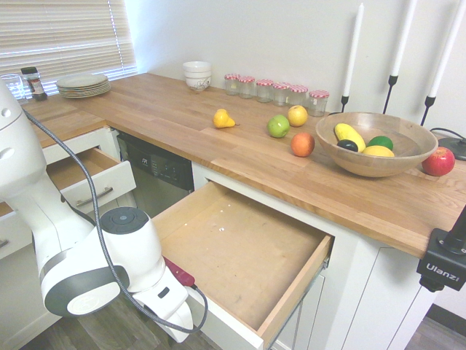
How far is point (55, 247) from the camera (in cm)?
43.3
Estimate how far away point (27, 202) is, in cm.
40.7
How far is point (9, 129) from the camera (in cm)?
27.4
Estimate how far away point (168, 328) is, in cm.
48.0
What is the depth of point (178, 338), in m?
0.501
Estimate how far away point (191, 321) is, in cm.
51.6
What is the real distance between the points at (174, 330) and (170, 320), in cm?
2.0
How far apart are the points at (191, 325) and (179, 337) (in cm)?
3.0
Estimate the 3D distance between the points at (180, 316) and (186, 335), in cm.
5.0
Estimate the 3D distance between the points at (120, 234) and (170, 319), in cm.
18.4
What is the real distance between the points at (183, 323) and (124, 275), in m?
0.152
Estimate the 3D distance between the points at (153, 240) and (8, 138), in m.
0.250
